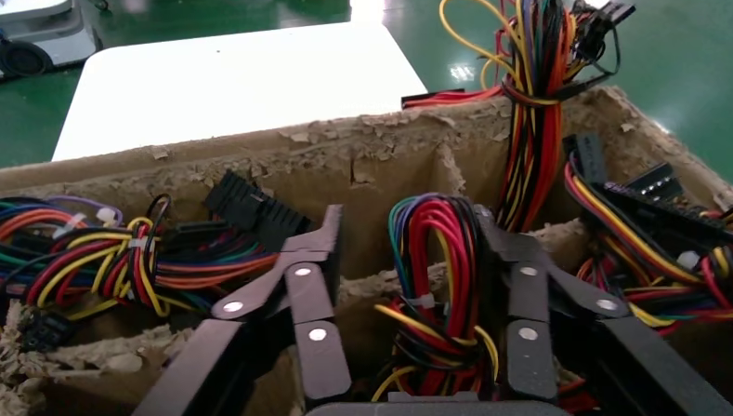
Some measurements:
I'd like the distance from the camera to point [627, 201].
about 0.153 meters
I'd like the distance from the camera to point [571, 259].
about 0.172 meters
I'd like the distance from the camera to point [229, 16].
about 2.283 meters
